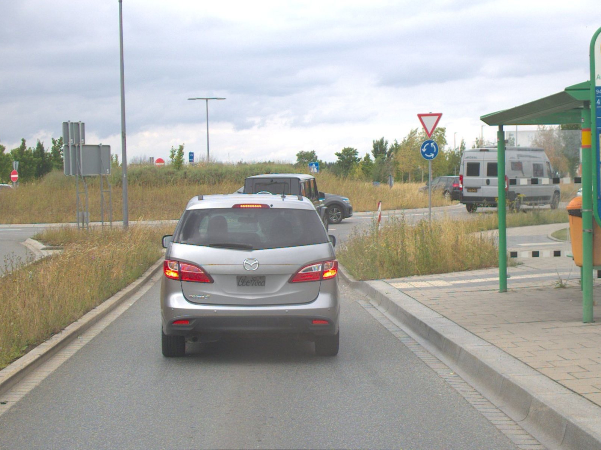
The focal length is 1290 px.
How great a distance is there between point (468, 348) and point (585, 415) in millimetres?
3781

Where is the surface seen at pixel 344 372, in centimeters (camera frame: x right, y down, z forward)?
(39, 132, 1157)

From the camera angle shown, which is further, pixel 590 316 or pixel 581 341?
pixel 590 316

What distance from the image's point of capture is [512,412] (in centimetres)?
939

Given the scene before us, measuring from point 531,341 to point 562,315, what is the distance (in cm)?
240

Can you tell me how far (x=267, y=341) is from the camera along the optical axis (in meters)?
12.4

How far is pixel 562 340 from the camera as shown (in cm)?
1214

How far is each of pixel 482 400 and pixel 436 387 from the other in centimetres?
98

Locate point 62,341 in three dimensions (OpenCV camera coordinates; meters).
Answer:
(-2.44, 1.19, 13.17)

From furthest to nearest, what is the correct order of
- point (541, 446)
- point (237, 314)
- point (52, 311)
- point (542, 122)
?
point (542, 122)
point (52, 311)
point (237, 314)
point (541, 446)

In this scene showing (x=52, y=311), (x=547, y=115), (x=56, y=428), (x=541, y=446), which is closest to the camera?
(x=541, y=446)

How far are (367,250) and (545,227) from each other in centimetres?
1364

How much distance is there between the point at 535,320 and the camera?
46.3 feet

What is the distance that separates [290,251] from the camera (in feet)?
38.6

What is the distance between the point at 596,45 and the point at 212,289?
14.3ft

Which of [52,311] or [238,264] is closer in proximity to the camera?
[238,264]

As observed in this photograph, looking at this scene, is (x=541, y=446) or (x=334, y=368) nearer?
(x=541, y=446)

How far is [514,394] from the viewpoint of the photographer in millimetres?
9673

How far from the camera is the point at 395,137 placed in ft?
124

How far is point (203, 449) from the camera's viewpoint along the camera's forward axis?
7919 millimetres

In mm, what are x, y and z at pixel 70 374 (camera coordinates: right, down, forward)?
(-2042, 1324, 11392)

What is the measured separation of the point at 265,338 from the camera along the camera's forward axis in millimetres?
12140

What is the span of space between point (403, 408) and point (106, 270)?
12.5 metres
